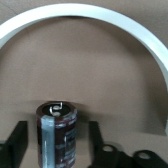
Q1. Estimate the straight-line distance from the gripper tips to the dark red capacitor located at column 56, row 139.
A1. about 3.0cm

